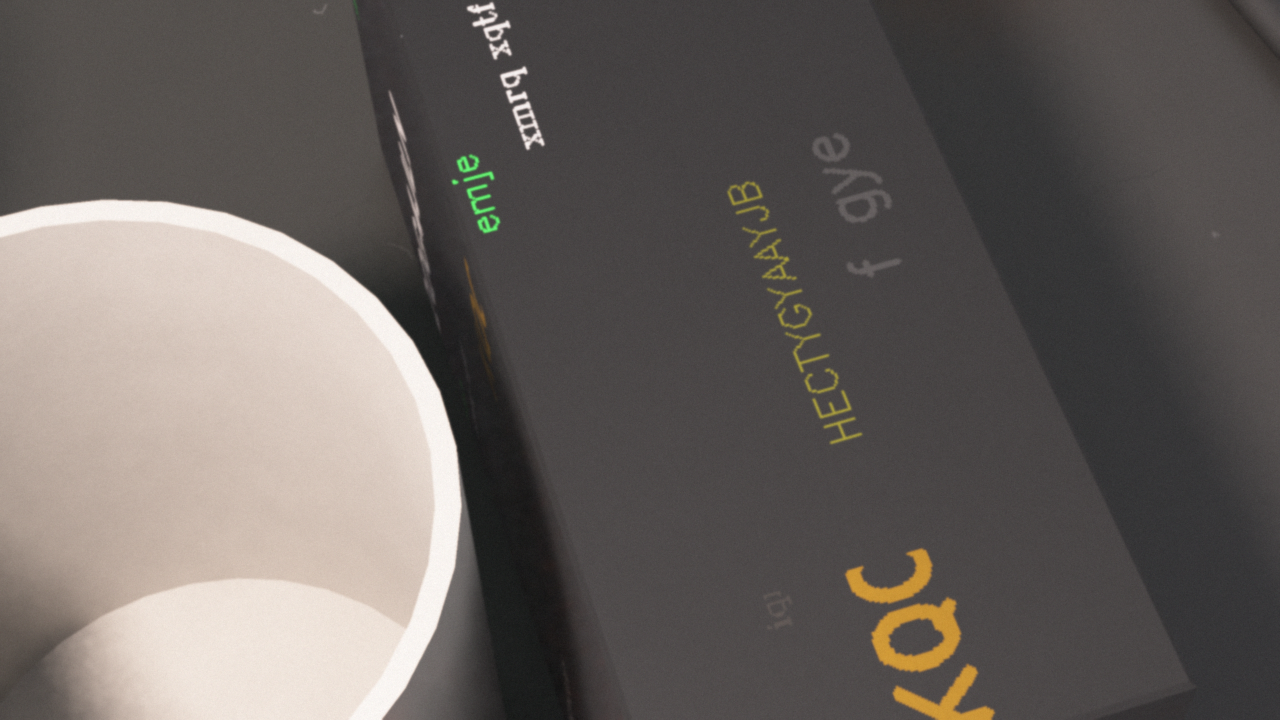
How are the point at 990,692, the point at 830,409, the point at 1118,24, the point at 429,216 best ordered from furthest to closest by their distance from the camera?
the point at 1118,24 → the point at 429,216 → the point at 830,409 → the point at 990,692

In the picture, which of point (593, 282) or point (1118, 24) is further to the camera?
point (1118, 24)

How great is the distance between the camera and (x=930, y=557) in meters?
0.29

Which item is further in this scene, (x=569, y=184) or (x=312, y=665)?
(x=312, y=665)

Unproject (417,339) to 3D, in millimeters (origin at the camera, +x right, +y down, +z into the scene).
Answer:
(-39, -4, 420)

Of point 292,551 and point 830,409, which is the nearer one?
point 830,409

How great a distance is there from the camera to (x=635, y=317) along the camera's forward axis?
0.31 m

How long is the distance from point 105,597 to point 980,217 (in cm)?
16.5

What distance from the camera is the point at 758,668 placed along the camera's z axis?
283mm

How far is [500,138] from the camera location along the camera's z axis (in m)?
0.32

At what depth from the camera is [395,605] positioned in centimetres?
38.1

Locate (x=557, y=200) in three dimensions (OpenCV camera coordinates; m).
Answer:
(-0.011, -0.021, 0.318)

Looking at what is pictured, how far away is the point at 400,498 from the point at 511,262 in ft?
0.14

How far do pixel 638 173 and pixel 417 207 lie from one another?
0.08 m

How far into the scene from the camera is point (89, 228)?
30.7 centimetres

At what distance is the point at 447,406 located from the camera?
0.41 metres

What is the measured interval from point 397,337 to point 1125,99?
195mm

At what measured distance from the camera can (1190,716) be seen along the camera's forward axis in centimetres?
38.0

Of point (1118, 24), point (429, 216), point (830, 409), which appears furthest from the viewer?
point (1118, 24)

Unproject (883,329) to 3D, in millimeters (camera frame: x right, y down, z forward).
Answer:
(31, -4, 307)

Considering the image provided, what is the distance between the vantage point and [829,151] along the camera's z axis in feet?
1.05

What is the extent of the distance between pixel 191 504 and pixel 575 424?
93mm

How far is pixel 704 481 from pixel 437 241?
0.09 meters
